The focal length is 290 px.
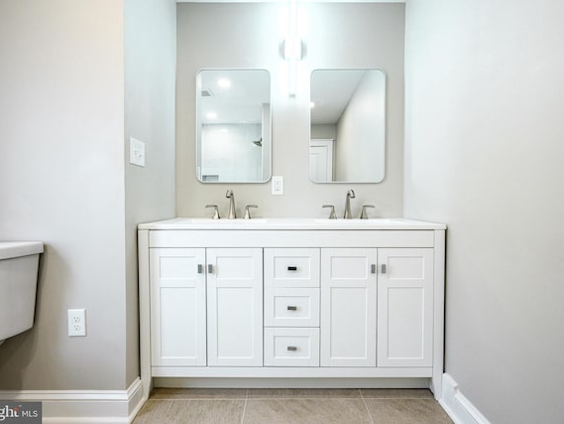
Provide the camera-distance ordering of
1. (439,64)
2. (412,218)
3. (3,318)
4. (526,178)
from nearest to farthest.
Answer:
(526,178), (3,318), (439,64), (412,218)

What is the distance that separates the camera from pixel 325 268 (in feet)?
4.53

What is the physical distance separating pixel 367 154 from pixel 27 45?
5.84 ft

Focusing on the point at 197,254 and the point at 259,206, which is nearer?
the point at 197,254

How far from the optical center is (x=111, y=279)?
1.27 m

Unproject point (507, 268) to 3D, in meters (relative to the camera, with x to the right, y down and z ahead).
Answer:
(0.79, 0.20, 0.99)

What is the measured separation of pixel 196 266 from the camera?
1.38 metres

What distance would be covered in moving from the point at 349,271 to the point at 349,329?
0.91 feet

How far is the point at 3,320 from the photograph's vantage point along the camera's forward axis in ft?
3.73

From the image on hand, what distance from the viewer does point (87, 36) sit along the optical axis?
4.08 ft

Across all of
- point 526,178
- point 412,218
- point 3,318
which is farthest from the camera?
point 412,218

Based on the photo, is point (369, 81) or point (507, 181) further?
point (369, 81)

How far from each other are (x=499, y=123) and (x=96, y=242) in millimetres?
1654

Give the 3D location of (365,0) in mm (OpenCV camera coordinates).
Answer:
(531, -1344, 1828)

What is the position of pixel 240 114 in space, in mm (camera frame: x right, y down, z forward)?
(-269, -630, 1887)

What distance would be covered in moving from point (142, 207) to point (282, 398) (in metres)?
1.15

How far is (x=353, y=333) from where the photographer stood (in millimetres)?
1383

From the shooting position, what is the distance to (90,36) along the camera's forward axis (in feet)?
4.08

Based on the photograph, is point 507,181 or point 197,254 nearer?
point 507,181

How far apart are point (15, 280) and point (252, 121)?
140 cm

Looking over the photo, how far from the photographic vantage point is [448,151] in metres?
1.33

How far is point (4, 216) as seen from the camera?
1271 millimetres

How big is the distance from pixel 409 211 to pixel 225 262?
45.6 inches
